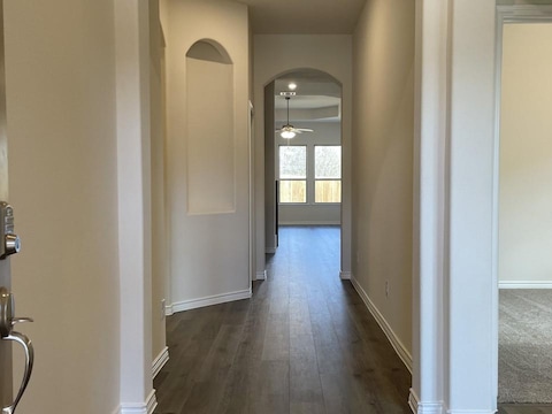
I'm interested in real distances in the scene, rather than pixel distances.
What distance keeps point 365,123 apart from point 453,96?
113 inches

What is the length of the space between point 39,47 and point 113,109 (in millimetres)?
813

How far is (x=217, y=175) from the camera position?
5371 millimetres

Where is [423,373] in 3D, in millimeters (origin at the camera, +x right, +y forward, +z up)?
(756, 2537, -849)

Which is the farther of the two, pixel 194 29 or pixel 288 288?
pixel 288 288

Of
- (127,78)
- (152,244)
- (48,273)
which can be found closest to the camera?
(48,273)

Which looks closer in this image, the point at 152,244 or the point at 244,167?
the point at 152,244

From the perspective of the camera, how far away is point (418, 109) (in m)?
2.55

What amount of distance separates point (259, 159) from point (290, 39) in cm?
159

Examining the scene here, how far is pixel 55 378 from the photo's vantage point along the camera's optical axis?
5.73 ft

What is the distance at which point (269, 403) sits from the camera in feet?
9.38

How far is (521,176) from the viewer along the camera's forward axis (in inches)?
222

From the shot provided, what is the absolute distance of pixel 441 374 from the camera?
2.51 metres

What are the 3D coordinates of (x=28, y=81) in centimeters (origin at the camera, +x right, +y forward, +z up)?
(-75, 155, 38)

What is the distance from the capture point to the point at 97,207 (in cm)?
220

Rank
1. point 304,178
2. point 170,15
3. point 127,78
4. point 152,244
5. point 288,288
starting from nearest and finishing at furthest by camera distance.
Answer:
1. point 127,78
2. point 152,244
3. point 170,15
4. point 288,288
5. point 304,178

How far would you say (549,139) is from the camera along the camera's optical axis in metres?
5.57

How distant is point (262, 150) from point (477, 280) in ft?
15.0

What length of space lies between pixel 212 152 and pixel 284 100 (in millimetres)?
7253

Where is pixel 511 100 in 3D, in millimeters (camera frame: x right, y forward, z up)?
(2646, 5549, 1196)

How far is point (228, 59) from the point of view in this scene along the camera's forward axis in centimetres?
531

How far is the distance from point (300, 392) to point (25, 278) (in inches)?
76.0

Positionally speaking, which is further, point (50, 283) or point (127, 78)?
point (127, 78)
